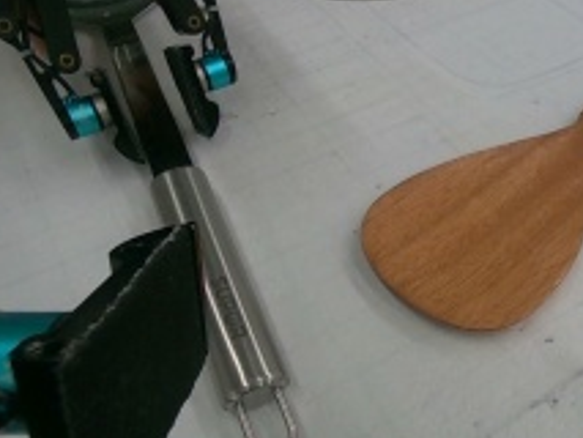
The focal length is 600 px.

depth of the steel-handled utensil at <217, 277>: 8.3 inches
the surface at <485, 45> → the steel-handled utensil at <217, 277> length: 8.0 inches
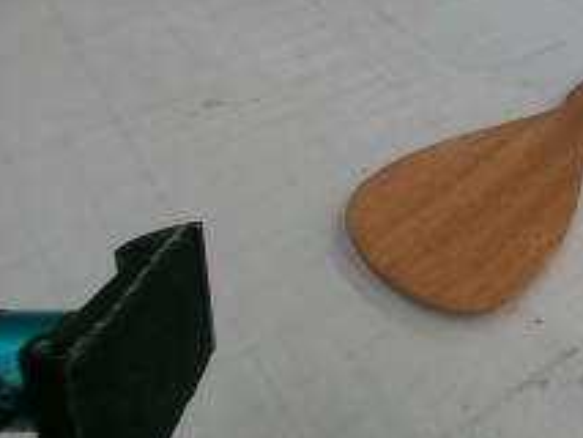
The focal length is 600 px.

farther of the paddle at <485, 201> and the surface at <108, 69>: the surface at <108, 69>
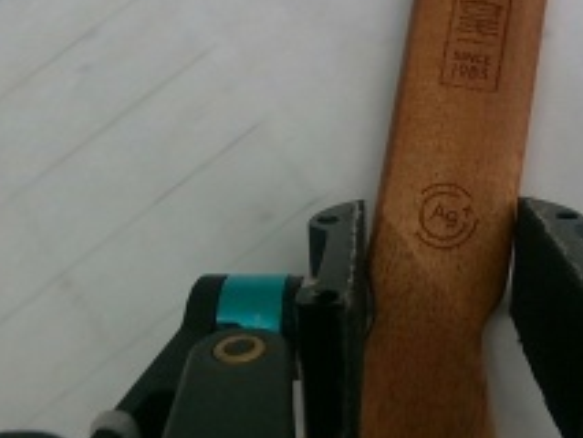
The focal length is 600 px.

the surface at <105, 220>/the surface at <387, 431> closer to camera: the surface at <387, 431>
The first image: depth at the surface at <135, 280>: 3.2 inches
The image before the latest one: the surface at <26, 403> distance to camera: 2.8 inches
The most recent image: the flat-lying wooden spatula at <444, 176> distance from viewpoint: 3.6 inches
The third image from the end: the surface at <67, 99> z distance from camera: 9.9 inches
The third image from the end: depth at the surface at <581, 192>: 9.0 inches
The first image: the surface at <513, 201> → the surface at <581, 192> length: 1.2 inches
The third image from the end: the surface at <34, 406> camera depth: 2.6 inches
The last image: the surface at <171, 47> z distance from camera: 5.0 inches
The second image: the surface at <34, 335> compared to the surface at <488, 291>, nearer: the surface at <34, 335>
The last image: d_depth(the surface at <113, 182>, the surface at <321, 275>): 2.0 inches
